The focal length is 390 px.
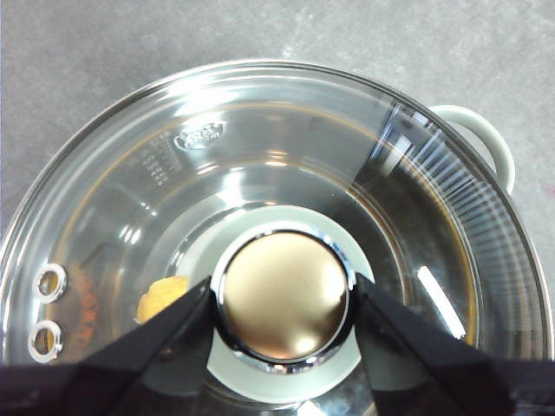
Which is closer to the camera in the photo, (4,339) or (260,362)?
(260,362)

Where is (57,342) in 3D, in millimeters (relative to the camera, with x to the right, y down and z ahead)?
(-99, 59, 173)

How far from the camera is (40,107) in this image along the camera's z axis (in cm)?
33.6

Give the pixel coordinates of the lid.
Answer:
[286,157]

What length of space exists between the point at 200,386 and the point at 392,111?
0.455ft

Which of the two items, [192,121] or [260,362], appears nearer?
[260,362]

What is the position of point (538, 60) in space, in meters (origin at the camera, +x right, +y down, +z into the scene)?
(0.247, -0.144, 0.383)

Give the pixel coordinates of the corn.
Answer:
(160, 300)

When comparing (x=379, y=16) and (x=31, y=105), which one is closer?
(x=31, y=105)

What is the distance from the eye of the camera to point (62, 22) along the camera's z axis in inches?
13.93

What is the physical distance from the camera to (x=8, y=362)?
16.3 cm

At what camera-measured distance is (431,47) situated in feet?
1.235

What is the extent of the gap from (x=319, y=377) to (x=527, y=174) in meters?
0.322

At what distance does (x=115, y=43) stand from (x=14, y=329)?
0.898 feet

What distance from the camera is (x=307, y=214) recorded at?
0.429ft

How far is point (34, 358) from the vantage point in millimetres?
167

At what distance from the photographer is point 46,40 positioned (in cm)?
35.0

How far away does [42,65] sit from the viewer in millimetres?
344

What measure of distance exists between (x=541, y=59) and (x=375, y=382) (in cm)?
40.6
